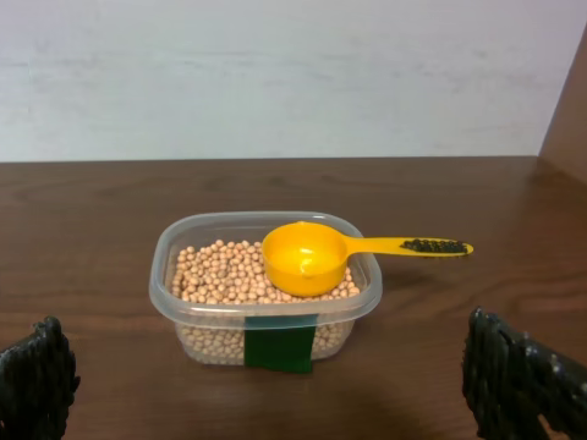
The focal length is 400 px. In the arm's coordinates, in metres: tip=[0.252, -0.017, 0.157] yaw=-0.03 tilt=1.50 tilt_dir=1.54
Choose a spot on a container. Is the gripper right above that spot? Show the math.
Container: pixel (212, 325)
Where the gripper would land: below the picture
Offset right in the picture ≈ -0.027 m
Offset up in the picture ≈ 0.111 m
Picture right, in the arm's axes = (cos(yaw), sin(yaw)) = (cos(-0.03), sin(-0.03)) = (1.000, -0.030)
Picture up, in the arm's axes = (-sin(yaw), cos(yaw)) = (0.030, 1.000)
Move = offset right × picture right + offset up × picture up = -0.027 × (1.000, -0.030) + 0.111 × (0.030, 1.000) = (-0.024, 0.112) m
Target = tip + move = (0.252, -0.017) + (-0.024, 0.112) = (0.228, 0.095) m
Distance to move = √((-0.024)² + 0.112²) = 0.115 m
Lined up (within 0.02 m)? 0.115 ≥ 0.02, so no
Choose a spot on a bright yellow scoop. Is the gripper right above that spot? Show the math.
Bright yellow scoop: pixel (307, 249)
Where the gripper would land: below the picture
Offset right in the picture ≈ 0.038 m
Offset up in the picture ≈ 0.192 m
Picture right, in the arm's axes = (cos(yaw), sin(yaw)) = (cos(-0.03), sin(-0.03)) = (1.000, -0.030)
Picture up, in the arm's axes = (-sin(yaw), cos(yaw)) = (0.030, 1.000)
Move = offset right × picture right + offset up × picture up = 0.038 × (1.000, -0.030) + 0.192 × (0.030, 1.000) = (0.044, 0.191) m
Target = tip + move = (0.252, -0.017) + (0.044, 0.191) = (0.296, 0.174) m
Distance to move = √(0.044² + 0.191²) = 0.196 m
Lined up (within 0.02 m)? 0.196 ≥ 0.02, so no
